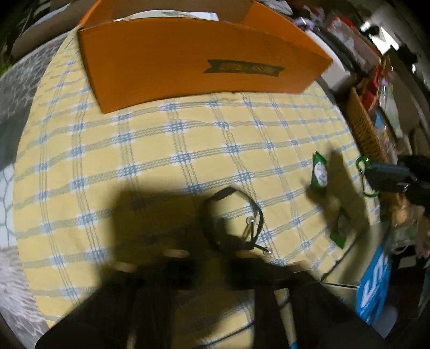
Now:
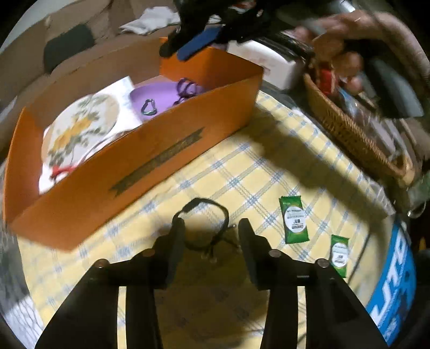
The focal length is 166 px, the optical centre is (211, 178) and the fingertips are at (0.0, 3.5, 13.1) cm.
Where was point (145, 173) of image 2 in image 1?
[233, 70]
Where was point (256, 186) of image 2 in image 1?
[299, 135]
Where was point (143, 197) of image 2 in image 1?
[210, 94]
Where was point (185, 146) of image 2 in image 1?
[266, 73]
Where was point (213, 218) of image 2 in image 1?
[264, 137]
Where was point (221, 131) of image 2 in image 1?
[287, 83]
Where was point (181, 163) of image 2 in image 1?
[251, 87]
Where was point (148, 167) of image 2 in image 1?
[238, 66]
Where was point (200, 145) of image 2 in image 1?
[270, 83]
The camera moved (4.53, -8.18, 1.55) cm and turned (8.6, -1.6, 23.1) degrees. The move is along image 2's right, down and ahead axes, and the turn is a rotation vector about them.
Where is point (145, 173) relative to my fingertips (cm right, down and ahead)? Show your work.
In image 1: (233, 70)
Lens distortion: too large to triangulate
Depth by eye: about 14.3 cm
Right of the camera: about -6.0 cm
Down from the camera: about -0.4 cm
From the fingertips = (right, down, depth) - fingertips = (-6.0, -0.4, 14.3) - (0.0, 3.5, 13.1) = (-6.0, -3.9, 1.2) cm
Between the fingers? no
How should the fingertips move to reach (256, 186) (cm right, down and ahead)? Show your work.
In image 1: (299, 135)
Lens distortion: too large to triangulate
Depth by eye: about 18.8 cm
Right of the camera: about 5.3 cm
Down from the camera: about 0.9 cm
From the fingertips = (right, down, depth) - fingertips = (5.3, 0.9, 18.8) - (0.0, 3.5, 13.1) = (5.3, -2.6, 5.7) cm
Between the fingers? no
